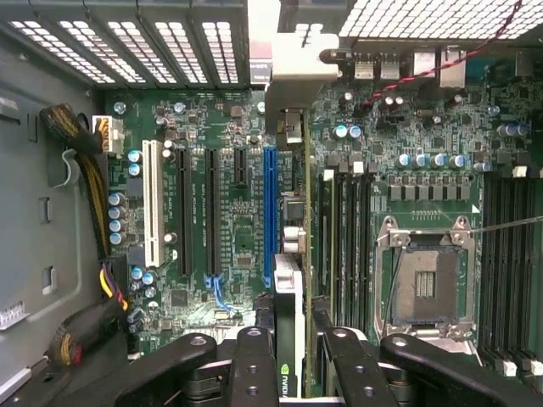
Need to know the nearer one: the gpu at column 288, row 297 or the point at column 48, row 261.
I'd say the gpu at column 288, row 297.
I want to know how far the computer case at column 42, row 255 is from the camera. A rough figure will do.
It's about 18 centimeters away.
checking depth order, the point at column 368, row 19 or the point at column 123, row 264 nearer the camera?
The point at column 368, row 19.
